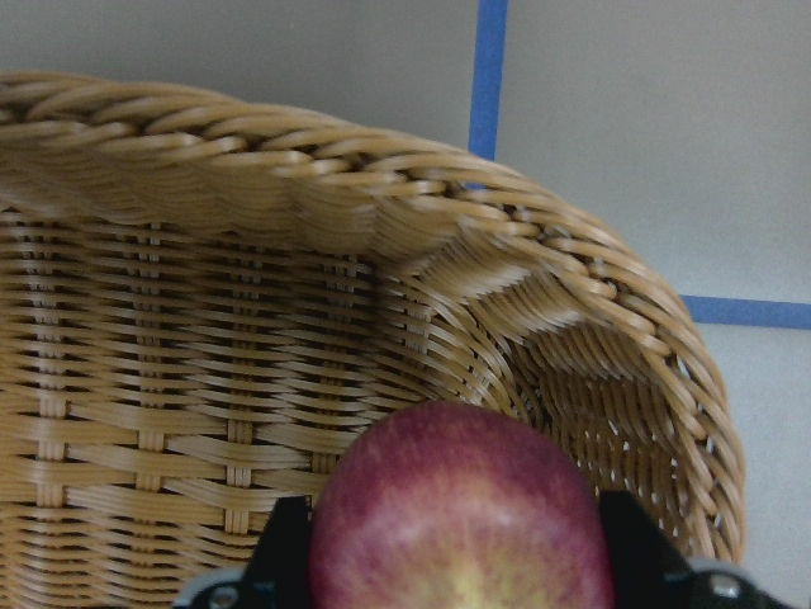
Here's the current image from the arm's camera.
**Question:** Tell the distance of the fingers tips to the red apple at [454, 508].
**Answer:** Estimated at 4.5cm.

